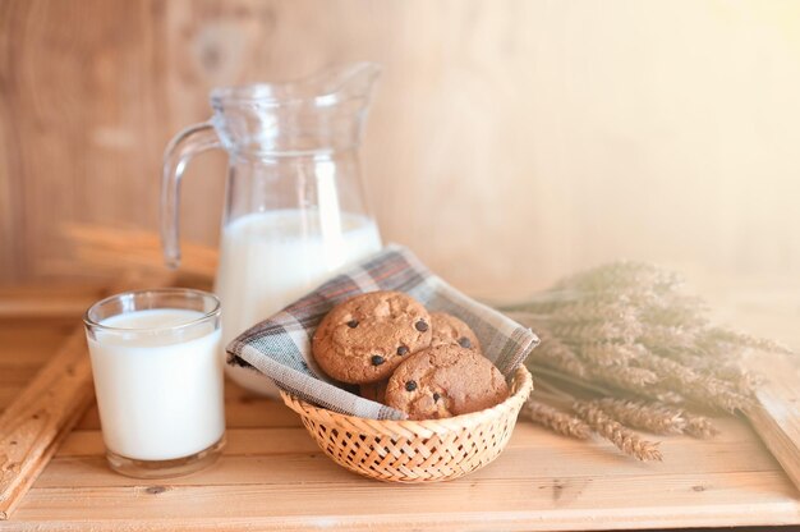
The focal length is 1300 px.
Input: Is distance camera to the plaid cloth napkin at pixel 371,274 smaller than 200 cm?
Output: Yep.
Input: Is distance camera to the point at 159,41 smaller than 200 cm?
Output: Yep.
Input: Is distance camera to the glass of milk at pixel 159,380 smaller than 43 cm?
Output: Nope.
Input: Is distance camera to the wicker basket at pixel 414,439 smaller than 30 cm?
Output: Nope.
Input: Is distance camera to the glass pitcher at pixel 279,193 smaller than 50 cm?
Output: Nope.
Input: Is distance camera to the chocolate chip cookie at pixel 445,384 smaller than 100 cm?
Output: Yep.
